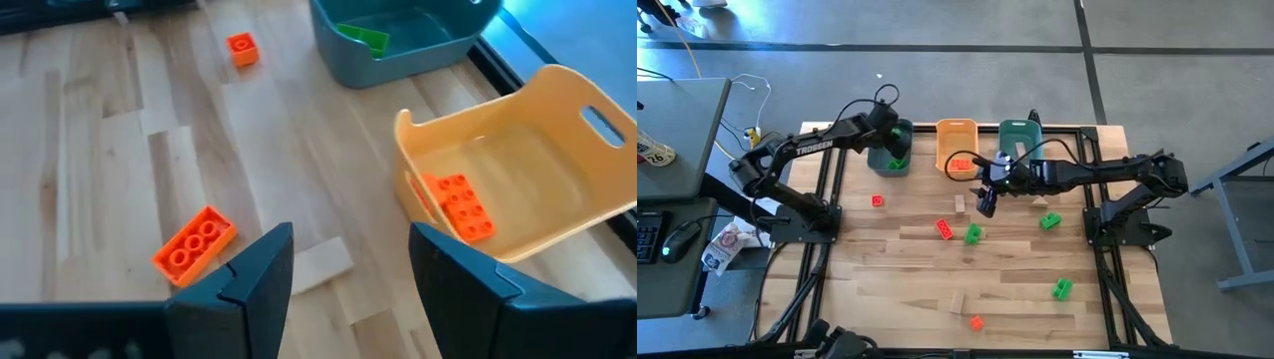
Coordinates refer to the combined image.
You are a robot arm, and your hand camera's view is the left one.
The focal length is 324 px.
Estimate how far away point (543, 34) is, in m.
1.80
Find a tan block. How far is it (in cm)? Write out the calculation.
Position in the image: (318, 263)
Edge pixels: (310, 248), (324, 282)
Span in the image = √((324 − 310)² + (282 − 248)²) = 37 px
Actual span ≈ 3.0 cm
Depth = focal length × actual span ÷ span in the image = 324 × 3.0 ÷ 37 = 26.3 cm
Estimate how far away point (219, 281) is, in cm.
6.7
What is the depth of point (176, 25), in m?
0.43
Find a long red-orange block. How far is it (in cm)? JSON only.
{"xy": [192, 244], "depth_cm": 27.5}
